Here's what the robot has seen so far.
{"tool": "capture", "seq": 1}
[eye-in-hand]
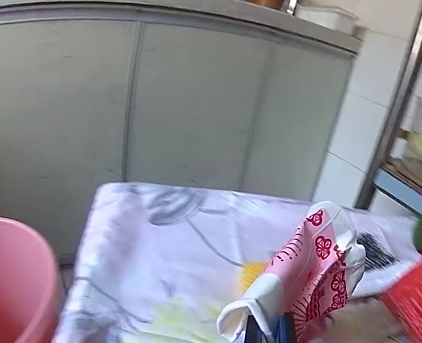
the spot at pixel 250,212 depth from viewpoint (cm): 41.7
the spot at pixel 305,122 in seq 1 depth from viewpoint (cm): 113.8
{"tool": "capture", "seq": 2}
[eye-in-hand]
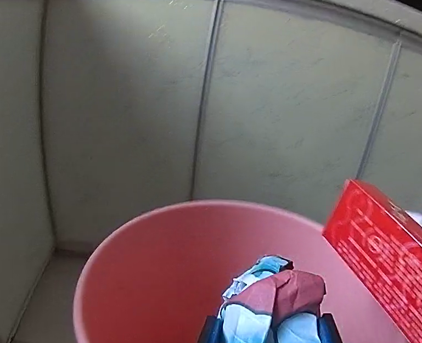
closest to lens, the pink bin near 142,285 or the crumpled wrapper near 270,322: crumpled wrapper
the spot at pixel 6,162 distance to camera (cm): 59.8
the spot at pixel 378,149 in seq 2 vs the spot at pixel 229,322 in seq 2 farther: spot at pixel 378,149 in seq 2
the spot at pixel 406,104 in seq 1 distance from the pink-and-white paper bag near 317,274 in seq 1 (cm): 58.2
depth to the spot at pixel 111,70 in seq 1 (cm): 76.6
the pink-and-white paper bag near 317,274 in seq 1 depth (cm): 14.1
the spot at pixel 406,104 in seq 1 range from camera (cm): 58.2
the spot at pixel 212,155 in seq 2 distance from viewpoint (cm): 76.9
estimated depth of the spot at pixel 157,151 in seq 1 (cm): 92.2
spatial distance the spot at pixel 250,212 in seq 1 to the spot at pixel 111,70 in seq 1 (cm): 54.3
